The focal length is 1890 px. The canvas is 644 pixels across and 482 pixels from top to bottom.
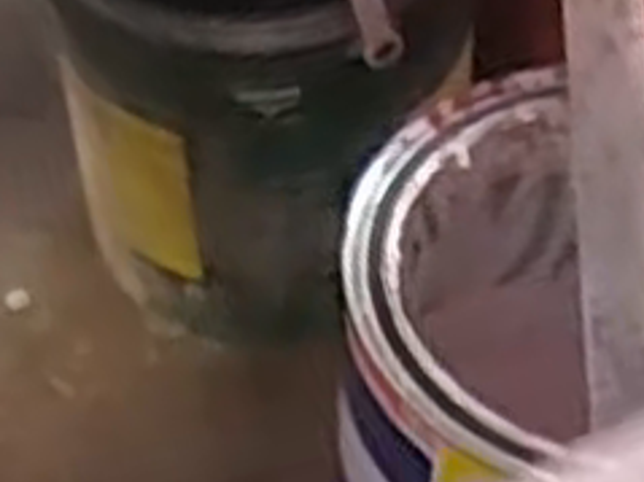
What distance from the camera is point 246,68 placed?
2.180ft

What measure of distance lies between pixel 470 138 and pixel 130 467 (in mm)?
234

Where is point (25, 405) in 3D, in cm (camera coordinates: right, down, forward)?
(-12.6, 7.0, 79.8)

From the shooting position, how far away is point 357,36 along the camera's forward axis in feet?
2.160

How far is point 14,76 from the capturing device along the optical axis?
90.0 centimetres

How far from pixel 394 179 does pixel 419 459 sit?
3.62 inches

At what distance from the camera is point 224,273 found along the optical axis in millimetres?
779

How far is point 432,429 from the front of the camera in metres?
0.548

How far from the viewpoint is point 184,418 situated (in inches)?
30.62

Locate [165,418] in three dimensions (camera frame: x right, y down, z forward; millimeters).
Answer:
(-65, 73, 782)

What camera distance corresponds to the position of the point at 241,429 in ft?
2.507

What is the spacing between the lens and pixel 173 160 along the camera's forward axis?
2.353 ft

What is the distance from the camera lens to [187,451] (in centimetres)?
76.6

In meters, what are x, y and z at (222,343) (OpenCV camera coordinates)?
(-0.042, 0.043, 0.798)
